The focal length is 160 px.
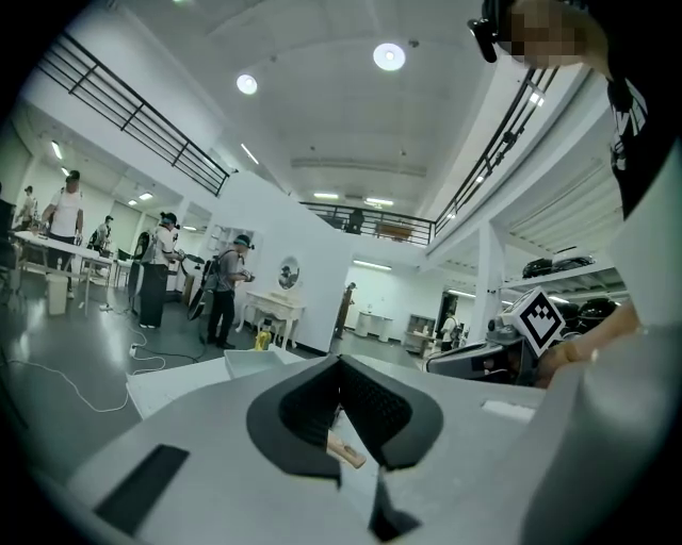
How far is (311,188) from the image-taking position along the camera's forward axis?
7.496 meters

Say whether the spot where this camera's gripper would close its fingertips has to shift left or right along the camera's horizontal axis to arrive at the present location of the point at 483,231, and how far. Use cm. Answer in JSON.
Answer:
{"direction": "right", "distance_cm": 180.2}

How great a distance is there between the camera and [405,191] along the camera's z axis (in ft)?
19.684

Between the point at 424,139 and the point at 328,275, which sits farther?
the point at 424,139

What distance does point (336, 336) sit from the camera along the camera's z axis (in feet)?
13.151

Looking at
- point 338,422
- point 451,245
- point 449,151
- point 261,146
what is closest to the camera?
point 338,422

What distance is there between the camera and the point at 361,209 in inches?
182.53

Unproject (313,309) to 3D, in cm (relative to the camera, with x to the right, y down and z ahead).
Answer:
(-45.2, 59.3, 273.8)

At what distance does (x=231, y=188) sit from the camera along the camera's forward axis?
353.9cm

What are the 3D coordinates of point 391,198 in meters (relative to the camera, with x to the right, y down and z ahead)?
(2.332, -3.474, 6.712)

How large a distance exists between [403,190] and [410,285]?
404.6 cm

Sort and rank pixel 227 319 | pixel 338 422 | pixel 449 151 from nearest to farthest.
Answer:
pixel 338 422 → pixel 227 319 → pixel 449 151

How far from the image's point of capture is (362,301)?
5081 millimetres

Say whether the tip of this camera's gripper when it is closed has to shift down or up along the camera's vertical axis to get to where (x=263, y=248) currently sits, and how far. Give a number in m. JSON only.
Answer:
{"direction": "up", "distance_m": 0.588}

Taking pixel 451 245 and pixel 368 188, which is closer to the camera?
pixel 451 245

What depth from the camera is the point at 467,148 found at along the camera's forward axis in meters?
2.554

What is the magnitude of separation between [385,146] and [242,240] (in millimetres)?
5278

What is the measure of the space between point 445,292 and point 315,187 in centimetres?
724.1

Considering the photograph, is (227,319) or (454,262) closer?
(227,319)

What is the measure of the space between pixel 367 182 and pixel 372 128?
243.8 cm

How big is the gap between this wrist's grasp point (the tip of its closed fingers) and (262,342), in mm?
631

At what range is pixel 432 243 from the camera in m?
3.414

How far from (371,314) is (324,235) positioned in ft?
9.916

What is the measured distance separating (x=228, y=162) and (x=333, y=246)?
6525mm

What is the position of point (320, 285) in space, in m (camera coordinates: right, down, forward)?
(-0.344, 0.188, 2.787)

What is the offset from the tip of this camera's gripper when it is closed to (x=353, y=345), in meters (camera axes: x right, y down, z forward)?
(0.310, 1.638, 3.571)

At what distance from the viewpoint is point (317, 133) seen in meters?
4.395
